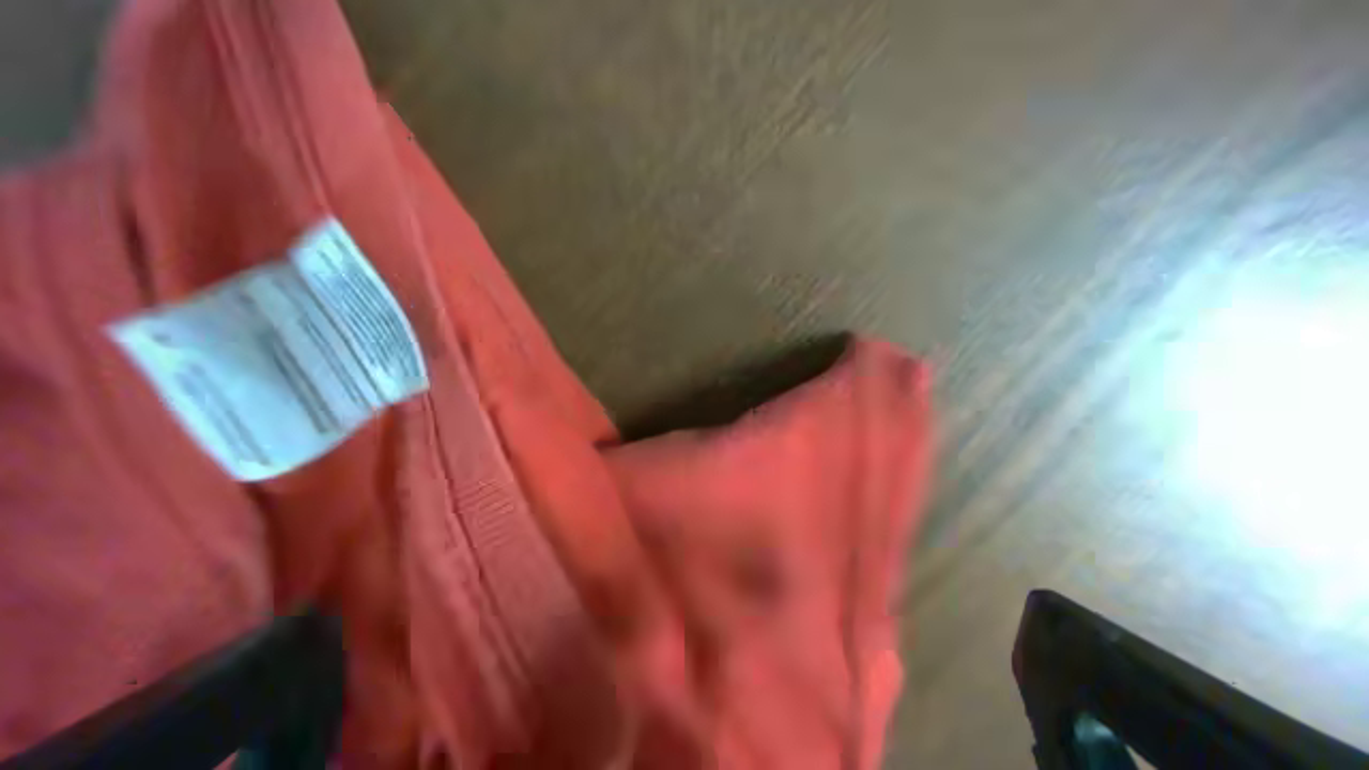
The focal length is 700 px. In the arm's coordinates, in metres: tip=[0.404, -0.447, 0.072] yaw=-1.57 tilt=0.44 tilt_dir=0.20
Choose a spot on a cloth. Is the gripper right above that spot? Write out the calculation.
Cloth: at (606, 599)
Spot straight below the gripper: (709, 523)
Offset right in the picture ≈ -0.022 m
Offset up in the picture ≈ -0.016 m
Picture right, in the arm's axes = (cos(yaw), sin(yaw)) = (cos(-1.57), sin(-1.57)) = (0.001, -1.000)
Picture up, in the arm's axes = (-sin(yaw), cos(yaw)) = (1.000, 0.001)
Move = offset right * picture right + offset up * picture up = -0.022 * (0.001, -1.000) + (-0.016) * (1.000, 0.001) = (-0.016, 0.022) m
New position = tip + move = (0.404, -0.447) + (-0.016, 0.022) = (0.388, -0.425) m
Length of the move = sqrt((-0.016)^2 + 0.022^2) = 0.027 m
Lined up (within 0.02 m)? 0.027 >= 0.02, so no
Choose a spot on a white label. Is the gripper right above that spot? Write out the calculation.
White label: at (283, 353)
Spot straight below the gripper: (709, 523)
Offset right in the picture ≈ -0.079 m
Offset up in the picture ≈ 0.038 m
Picture right, in the arm's axes = (cos(yaw), sin(yaw)) = (cos(-1.57), sin(-1.57)) = (0.001, -1.000)
Picture up, in the arm's axes = (-sin(yaw), cos(yaw)) = (1.000, 0.001)
Move = offset right * picture right + offset up * picture up = -0.079 * (0.001, -1.000) + 0.038 * (1.000, 0.001) = (0.038, 0.079) m
New position = tip + move = (0.404, -0.447) + (0.038, 0.079) = (0.442, -0.368) m
Length of the move = sqrt(0.038^2 + 0.079^2) = 0.088 m
Lined up (within 0.02 m)? 0.088 >= 0.02, so no
